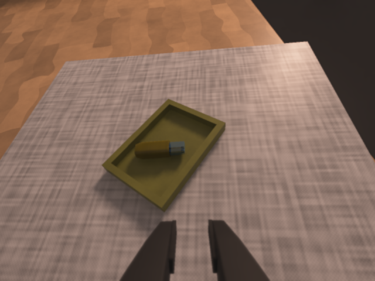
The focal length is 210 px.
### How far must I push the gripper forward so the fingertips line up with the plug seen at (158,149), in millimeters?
112

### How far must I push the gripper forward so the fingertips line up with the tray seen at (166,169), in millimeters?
106

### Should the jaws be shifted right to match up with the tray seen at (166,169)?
Nope

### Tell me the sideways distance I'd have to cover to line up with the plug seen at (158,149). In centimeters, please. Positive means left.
+3.1

